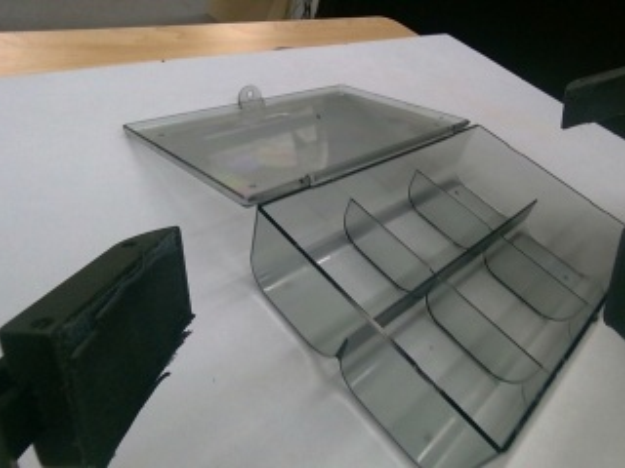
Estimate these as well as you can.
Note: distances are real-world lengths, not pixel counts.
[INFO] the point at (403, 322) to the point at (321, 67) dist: 271 millimeters
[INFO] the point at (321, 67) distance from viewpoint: 388 millimeters
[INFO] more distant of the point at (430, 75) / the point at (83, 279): The point at (430, 75)
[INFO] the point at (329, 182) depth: 199 millimeters
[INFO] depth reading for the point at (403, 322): 204 millimeters
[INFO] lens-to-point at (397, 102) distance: 363 millimeters
